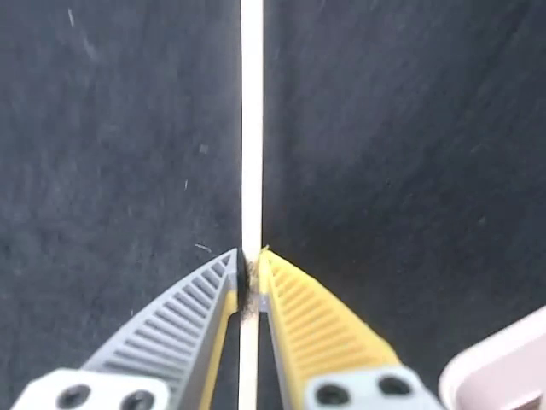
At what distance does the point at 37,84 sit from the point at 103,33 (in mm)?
28

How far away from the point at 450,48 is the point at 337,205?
0.062m

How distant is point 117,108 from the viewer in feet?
0.422

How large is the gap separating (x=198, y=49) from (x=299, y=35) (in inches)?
1.28

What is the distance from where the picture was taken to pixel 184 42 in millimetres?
124

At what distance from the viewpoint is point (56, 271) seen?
144 mm

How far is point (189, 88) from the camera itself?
0.417 feet

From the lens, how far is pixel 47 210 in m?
0.138

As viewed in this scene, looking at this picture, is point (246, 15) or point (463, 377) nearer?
point (246, 15)

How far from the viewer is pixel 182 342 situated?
0.090m

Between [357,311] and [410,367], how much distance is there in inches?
1.36

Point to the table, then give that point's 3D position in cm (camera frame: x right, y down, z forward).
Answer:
[409,129], at (4.9, -2.4, 13.1)

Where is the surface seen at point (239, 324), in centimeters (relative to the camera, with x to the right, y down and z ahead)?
(-0.9, 4.6, 14.4)

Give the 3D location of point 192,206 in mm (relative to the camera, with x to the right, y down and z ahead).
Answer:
(-25, 2, 138)

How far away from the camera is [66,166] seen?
0.438 ft

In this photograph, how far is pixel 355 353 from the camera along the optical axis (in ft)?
0.287

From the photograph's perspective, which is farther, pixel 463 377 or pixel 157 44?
pixel 463 377
